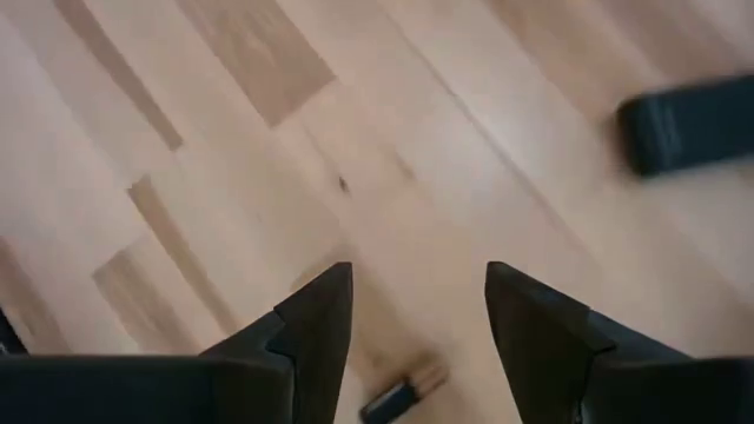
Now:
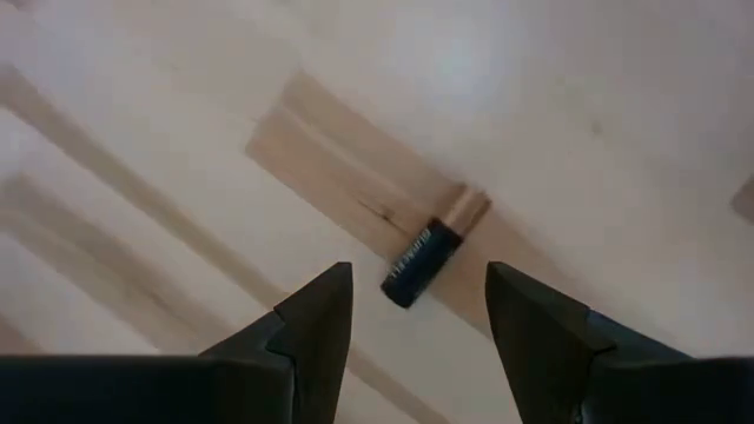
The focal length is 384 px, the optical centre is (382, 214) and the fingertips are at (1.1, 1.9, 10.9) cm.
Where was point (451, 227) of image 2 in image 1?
[417, 385]
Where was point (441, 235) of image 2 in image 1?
[408, 392]
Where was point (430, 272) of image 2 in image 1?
[394, 415]
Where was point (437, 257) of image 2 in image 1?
[402, 406]
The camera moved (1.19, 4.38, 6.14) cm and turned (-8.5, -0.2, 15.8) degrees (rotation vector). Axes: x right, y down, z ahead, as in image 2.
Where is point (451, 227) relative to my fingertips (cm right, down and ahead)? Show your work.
In image 1: (417, 385)
Lens distortion: small
With the camera's turn undone = (417, 385) rotated by (8.5, 0.2, -15.8) degrees = (452, 306)
Shift in y = 306 - 227 = 79 px
Pixels from centre = 306 - 214 = 92 px
Depth = (focal length * move down - pixels from centre * move ahead) / shift = (384 * 4.38 - 92 * 6.14) / 79 = (1681.92 - 564.88) / 79 = 1117.04 / 79 = 14.1 cm
Right of the camera = (x - centre x) * depth / focal length = (451 - 382) * 14.1 / 384 = 2.5 cm
Down from the camera = (y - centre y) * depth / focal length = (227 - 214) * 14.1 / 384 = 0.5 cm
From the fingertips = (right, down, depth) - fingertips = (2.5, 0.5, 14.1) - (1.1, 1.9, 10.9) = (1.4, -1.4, 3.2) cm
Is that point where the fingertips would close? no
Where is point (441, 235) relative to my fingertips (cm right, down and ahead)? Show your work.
In image 1: (408, 392)
Lens distortion: small
With the camera's turn undone = (408, 392) rotated by (8.5, 0.2, -15.8) degrees = (445, 315)
Shift in y = 315 - 235 = 80 px
Pixels from centre = 315 - 214 = 101 px
Depth = (focal length * move down - pixels from centre * move ahead) / shift = (384 * 4.38 - 101 * 6.14) / 80 = (1681.92 - 620.14) / 80 = 1061.78 / 80 = 13.3 cm
Right of the camera = (x - centre x) * depth / focal length = (441 - 382) * 13.3 / 384 = 2.0 cm
Down from the camera = (y - centre y) * depth / focal length = (235 - 214) * 13.3 / 384 = 0.7 cm
From the fingertips = (right, down, depth) - fingertips = (2.0, 0.7, 13.3) - (1.1, 1.9, 10.9) = (0.9, -1.2, 2.4) cm
Is that point where the fingertips would close? no
